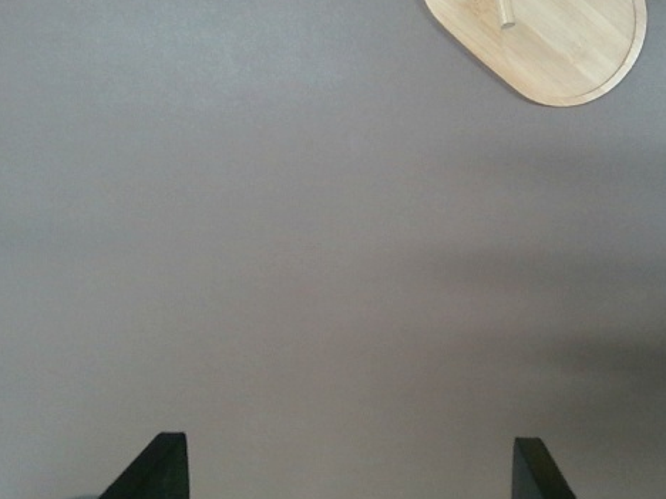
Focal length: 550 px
Depth of the point at <44, 76> from the viewer? Use inches. Just the number. Answer: 22.0
Which object lies further away from the lens, the point at <507, 356> or the point at <559, 84>? Answer: point at <507, 356>
Next, the distance between the point at <313, 250> and the point at <430, 482>. Use inches. Just the number. Answer: 12.1
